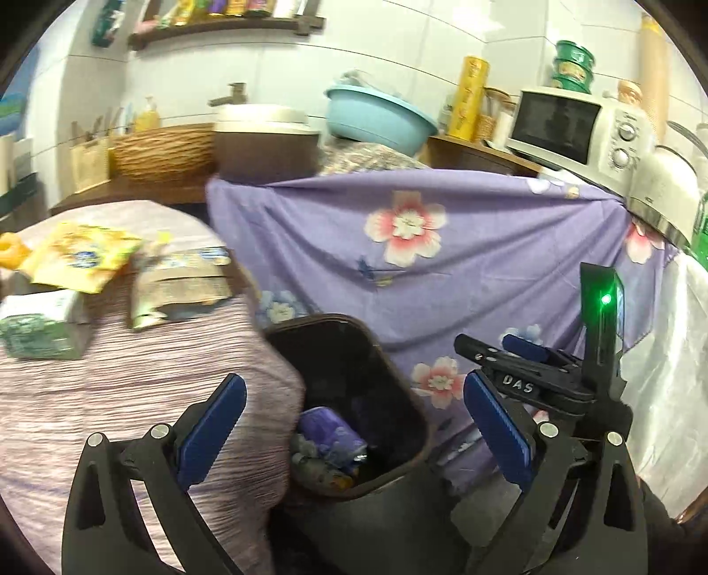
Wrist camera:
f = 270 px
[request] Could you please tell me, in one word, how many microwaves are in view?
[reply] One
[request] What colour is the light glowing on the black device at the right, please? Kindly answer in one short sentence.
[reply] The light is green.
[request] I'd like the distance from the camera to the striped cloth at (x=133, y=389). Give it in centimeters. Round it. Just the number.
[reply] 14
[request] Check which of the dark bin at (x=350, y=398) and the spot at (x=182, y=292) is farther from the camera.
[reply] dark bin
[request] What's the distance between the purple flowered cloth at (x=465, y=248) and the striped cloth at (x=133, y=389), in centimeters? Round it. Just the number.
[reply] 53
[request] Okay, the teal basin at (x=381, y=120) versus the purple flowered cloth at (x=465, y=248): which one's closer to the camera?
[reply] purple flowered cloth
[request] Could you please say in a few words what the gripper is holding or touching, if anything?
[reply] Nothing; the gripper is empty.
